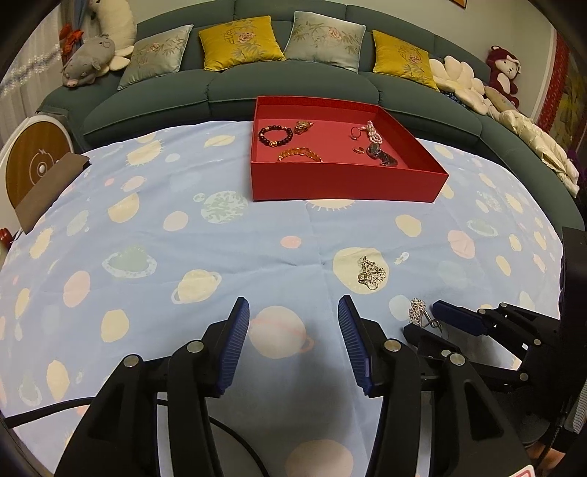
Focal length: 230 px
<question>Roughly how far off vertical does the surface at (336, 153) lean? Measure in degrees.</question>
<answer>89</answer>
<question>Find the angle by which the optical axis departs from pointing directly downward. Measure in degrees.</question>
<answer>39</answer>
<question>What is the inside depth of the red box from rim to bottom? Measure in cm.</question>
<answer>5</answer>
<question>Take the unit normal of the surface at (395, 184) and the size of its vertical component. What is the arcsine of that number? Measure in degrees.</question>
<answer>1</answer>
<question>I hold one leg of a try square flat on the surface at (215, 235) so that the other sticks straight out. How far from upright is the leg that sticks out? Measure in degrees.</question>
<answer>0</answer>
